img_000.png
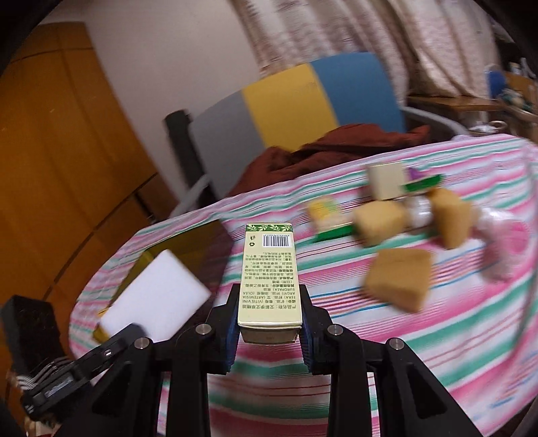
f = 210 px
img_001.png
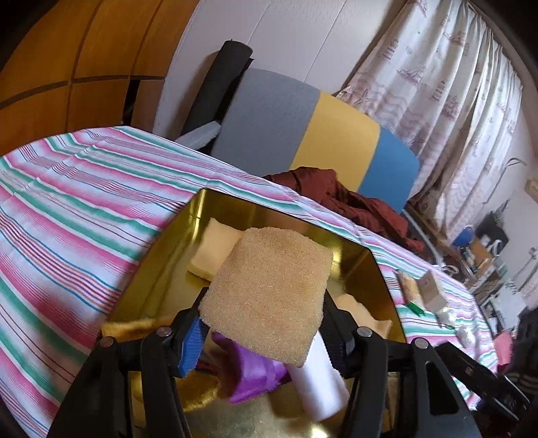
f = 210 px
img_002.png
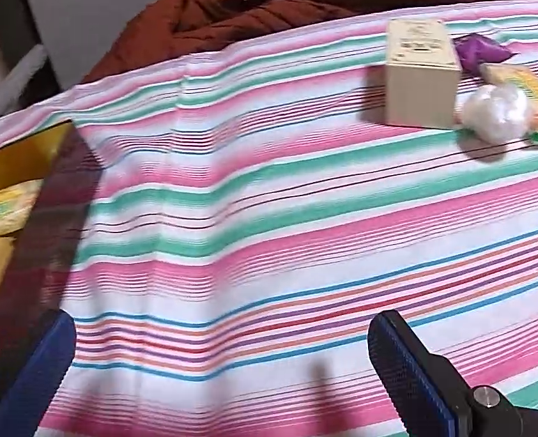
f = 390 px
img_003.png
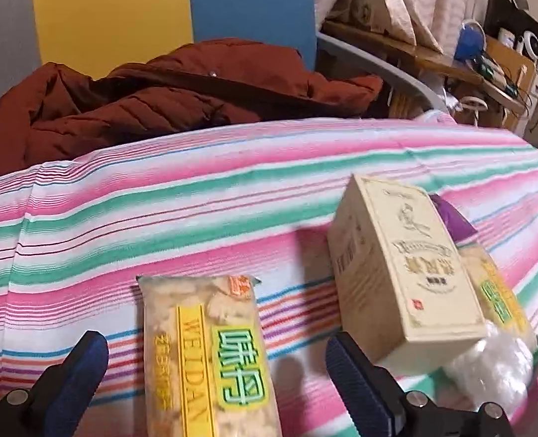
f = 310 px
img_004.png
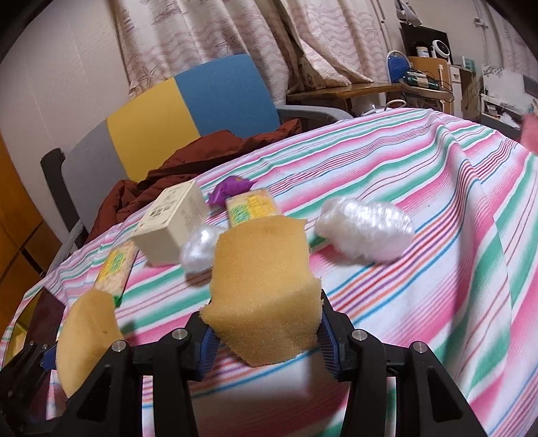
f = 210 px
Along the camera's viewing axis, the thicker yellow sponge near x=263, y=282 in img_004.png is 88 millimetres out.
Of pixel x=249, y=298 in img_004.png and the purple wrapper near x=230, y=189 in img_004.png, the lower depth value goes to pixel x=249, y=298 in img_004.png.
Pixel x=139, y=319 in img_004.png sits 153 millimetres from the camera.
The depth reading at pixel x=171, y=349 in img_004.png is 61 millimetres.
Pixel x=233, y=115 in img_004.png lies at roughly 859 millimetres from the camera.
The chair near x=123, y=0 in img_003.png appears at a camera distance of 522 millimetres.
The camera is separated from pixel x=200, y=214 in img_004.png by 246 millimetres.
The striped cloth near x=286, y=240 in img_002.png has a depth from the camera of 215 millimetres.
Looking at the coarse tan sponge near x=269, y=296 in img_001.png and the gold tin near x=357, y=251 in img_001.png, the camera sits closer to the coarse tan sponge.
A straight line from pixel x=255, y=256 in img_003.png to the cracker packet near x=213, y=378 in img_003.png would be 82 millimetres long.
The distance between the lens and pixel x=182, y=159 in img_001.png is 414 millimetres.
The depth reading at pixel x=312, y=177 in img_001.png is 595 millimetres.
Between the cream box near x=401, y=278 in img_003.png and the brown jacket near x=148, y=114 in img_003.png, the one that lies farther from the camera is the brown jacket.
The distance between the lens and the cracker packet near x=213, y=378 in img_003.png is 100 millimetres.
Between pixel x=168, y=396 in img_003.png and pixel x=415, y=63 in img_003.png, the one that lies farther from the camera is pixel x=415, y=63 in img_003.png.
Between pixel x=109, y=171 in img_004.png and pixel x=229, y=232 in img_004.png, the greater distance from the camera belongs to pixel x=109, y=171 in img_004.png.
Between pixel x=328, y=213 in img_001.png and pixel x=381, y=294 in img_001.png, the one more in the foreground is pixel x=381, y=294 in img_001.png.
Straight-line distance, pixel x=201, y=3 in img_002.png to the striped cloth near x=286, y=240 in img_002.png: 523 millimetres.
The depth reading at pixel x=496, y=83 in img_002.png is 259 millimetres.
